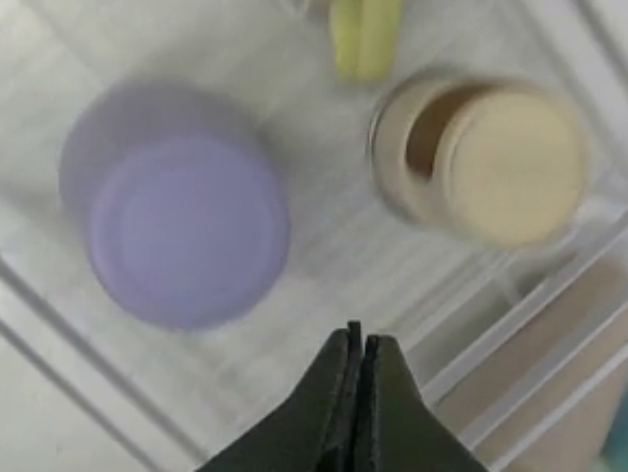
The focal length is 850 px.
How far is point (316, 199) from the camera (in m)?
0.442
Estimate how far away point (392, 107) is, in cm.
38.4
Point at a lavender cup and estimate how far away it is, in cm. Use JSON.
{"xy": [170, 185], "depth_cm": 24.9}
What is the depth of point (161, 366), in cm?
43.5
